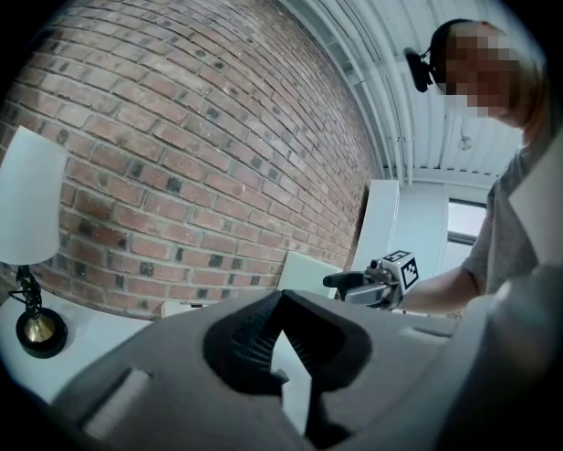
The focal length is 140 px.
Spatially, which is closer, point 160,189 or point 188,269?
point 160,189

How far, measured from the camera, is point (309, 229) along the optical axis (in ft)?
2.336

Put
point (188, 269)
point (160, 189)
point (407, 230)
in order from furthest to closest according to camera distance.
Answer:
point (407, 230)
point (188, 269)
point (160, 189)

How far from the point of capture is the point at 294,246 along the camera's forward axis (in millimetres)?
654

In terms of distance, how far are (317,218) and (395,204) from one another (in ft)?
2.808

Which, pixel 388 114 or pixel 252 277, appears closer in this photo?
pixel 252 277

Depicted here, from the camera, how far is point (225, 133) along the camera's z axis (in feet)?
1.178

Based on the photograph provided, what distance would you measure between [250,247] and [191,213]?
9.19 inches

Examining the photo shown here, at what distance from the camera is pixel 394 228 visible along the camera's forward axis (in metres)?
1.185

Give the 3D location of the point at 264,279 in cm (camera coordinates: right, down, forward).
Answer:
(-7.4, 23.1, 56.0)

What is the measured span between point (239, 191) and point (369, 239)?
1.144 meters

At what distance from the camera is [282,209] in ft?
1.847

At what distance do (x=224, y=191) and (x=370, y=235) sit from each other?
47.19 inches

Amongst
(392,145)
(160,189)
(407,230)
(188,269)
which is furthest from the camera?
(407,230)

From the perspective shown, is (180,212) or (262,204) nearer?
(180,212)

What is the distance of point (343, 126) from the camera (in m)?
0.814

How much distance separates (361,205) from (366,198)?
170 mm

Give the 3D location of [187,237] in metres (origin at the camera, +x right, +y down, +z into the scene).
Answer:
(-0.264, 0.034, 0.344)

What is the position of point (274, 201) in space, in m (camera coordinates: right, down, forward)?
(-0.028, -0.094, 0.528)

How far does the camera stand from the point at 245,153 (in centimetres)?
41.6

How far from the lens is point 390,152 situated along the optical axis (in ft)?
4.791

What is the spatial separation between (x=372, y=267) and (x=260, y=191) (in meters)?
0.413

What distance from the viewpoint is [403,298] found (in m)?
0.200
